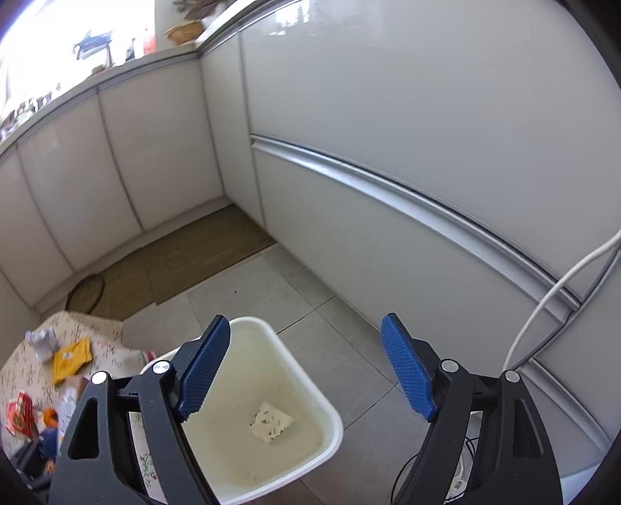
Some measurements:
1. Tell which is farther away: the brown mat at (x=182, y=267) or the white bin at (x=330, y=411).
The brown mat.
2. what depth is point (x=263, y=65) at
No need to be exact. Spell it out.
Three hundred seventy-two millimetres.
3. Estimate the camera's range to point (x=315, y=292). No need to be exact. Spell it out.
Six hundred eighty-seven millimetres.
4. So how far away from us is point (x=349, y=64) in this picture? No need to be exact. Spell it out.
Two hundred forty millimetres.
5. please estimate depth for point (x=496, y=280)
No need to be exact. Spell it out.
Two hundred thirteen millimetres.
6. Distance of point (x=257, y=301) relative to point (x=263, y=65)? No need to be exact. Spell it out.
Six hundred five millimetres.
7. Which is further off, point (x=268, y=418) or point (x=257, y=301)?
Point (x=257, y=301).
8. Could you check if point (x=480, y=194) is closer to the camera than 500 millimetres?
Yep.
